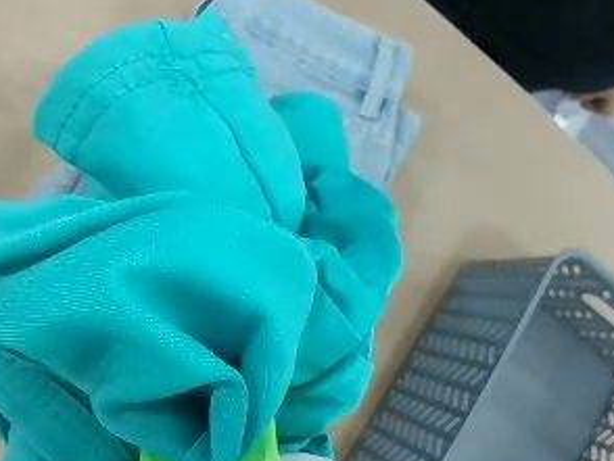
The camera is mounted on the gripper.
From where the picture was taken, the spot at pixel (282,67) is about 48 cm away.
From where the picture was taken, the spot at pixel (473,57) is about 59 cm away.
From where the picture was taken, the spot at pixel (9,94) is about 47 cm away.
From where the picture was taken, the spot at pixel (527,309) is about 46 cm away.
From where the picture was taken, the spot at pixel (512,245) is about 60 cm away.
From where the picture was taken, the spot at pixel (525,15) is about 61 cm away.
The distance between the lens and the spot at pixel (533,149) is 61 cm.
